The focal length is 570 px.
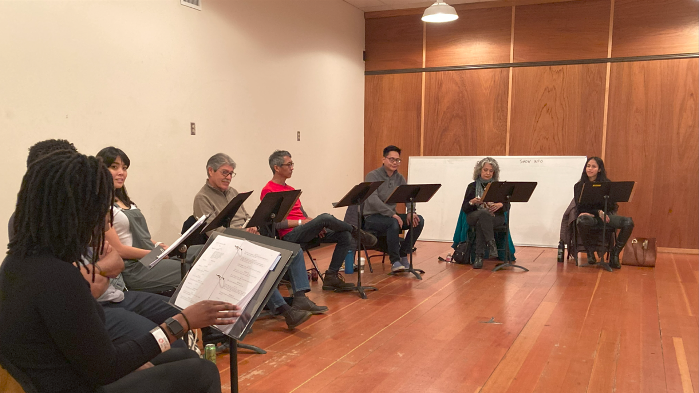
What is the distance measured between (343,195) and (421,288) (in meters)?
3.22

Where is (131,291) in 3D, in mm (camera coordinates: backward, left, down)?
(-2730, 1037, 451)

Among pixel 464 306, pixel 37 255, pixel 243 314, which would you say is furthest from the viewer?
pixel 464 306

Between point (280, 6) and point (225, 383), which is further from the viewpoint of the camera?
point (280, 6)

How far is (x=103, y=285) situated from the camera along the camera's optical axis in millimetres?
2342

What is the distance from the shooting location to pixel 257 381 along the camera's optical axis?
291cm

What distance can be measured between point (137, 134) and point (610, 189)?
448 centimetres

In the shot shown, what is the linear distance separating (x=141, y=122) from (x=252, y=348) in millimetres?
2227

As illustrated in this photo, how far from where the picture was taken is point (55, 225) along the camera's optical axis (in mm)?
1436

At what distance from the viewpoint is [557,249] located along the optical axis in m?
7.30

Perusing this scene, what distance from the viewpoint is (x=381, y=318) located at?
4082mm

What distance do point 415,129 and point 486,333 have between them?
4841mm

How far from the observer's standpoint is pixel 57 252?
4.75ft

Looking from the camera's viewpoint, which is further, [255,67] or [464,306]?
[255,67]

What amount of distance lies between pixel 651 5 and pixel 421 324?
5472 mm

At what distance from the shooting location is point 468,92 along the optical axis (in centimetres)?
787

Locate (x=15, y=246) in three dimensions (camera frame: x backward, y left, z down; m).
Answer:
(-1.45, 0.84, 0.13)

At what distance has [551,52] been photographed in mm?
7469

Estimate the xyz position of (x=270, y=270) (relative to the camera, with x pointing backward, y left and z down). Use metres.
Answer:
(-1.83, 0.25, 0.24)

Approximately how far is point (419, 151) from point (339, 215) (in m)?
1.46

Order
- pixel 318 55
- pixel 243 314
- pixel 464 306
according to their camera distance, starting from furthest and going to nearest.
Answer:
pixel 318 55 → pixel 464 306 → pixel 243 314

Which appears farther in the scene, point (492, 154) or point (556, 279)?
point (492, 154)

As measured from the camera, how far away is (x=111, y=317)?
226 cm
